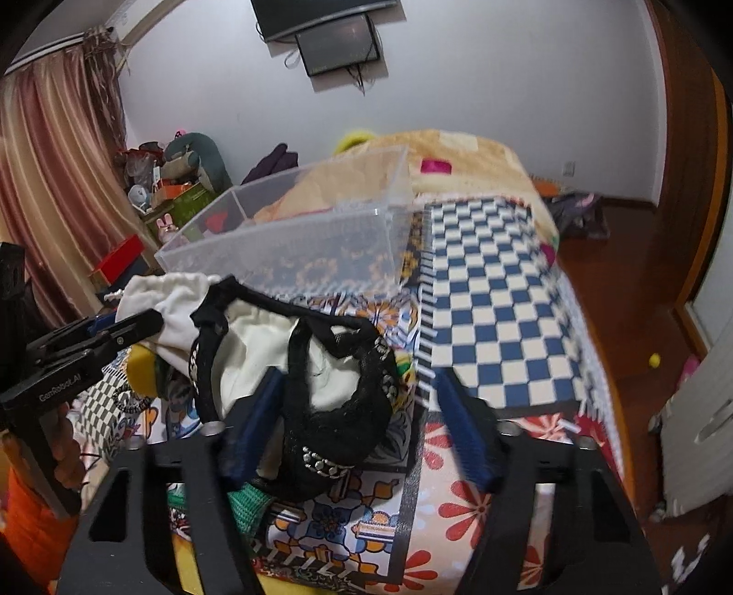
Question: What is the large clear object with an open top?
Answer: It is a clear plastic box.

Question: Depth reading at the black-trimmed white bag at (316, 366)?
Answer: 132 mm

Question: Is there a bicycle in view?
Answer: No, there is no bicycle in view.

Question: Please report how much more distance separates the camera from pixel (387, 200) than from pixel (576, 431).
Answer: 66 mm

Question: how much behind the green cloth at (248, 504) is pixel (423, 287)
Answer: 109 mm

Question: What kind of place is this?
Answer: An indoor room in a home

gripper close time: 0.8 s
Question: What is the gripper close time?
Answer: The gripper close time is 0.8 s.

